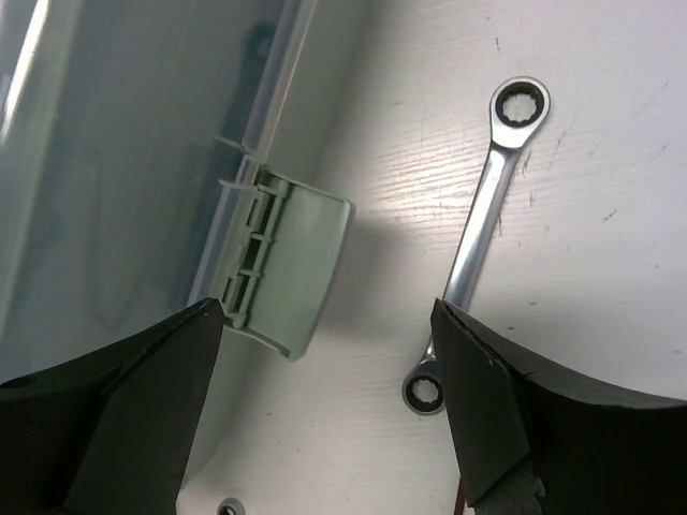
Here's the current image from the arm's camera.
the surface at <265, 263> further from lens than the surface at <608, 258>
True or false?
False
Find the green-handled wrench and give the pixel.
Not found
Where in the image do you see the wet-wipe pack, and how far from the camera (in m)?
No wet-wipe pack in view
